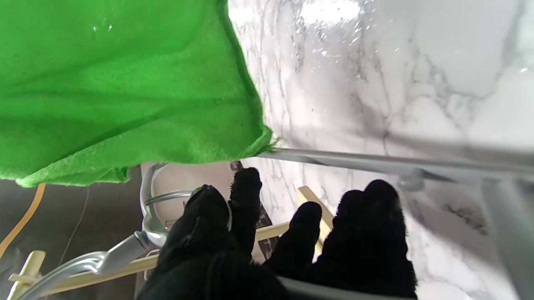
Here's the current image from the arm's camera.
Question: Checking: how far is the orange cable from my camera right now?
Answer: Depth: 70.7 cm.

